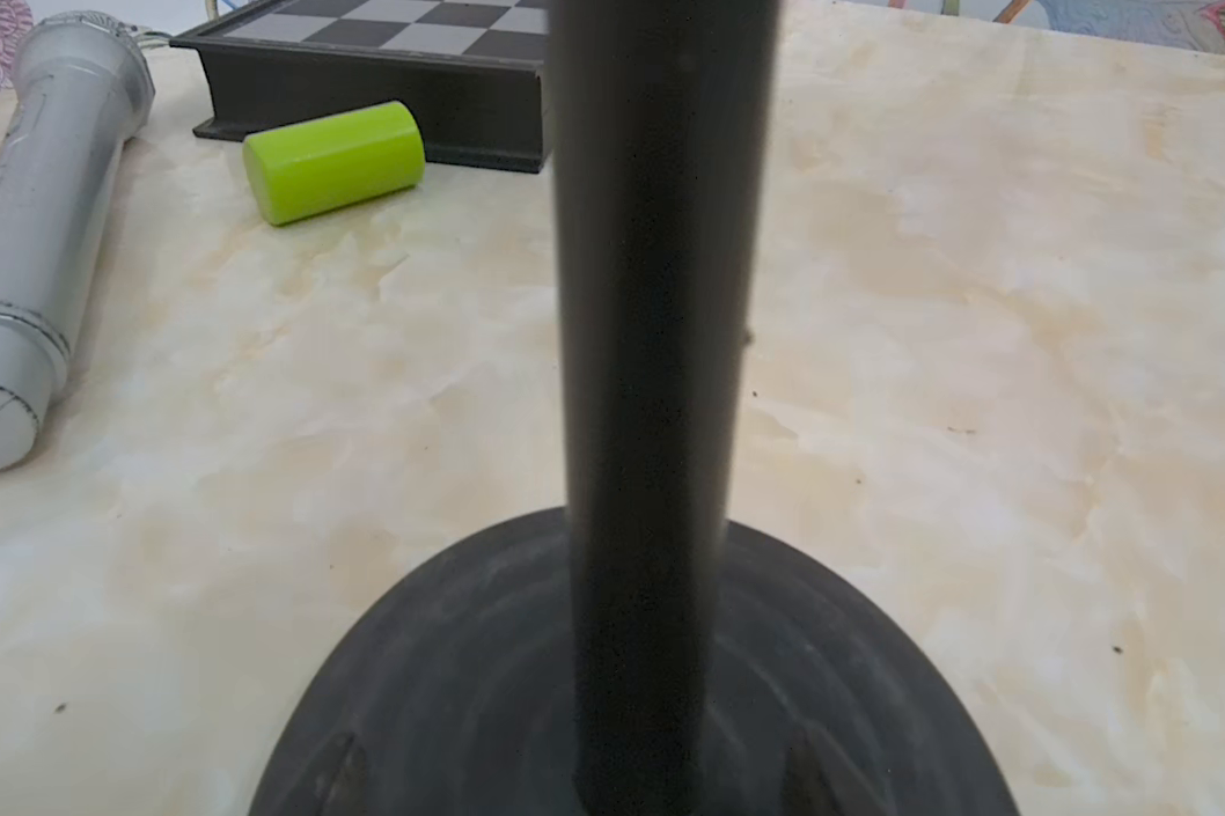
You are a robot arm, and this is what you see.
[INFO] est. length of the small green cylinder at (336, 162): 60 millimeters.
